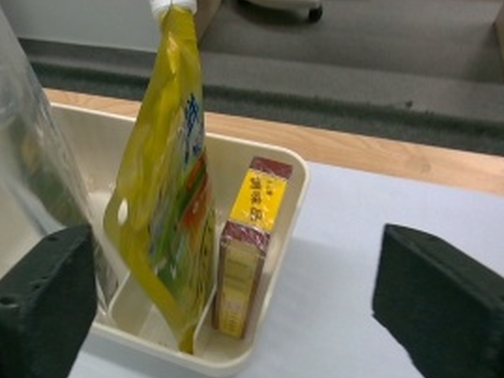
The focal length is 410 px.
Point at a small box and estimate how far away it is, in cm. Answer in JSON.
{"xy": [244, 240], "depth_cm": 19.8}
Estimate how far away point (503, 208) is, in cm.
34.2
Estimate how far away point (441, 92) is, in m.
1.34
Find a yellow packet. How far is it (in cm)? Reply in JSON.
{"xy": [160, 208], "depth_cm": 16.7}
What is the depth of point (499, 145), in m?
1.19
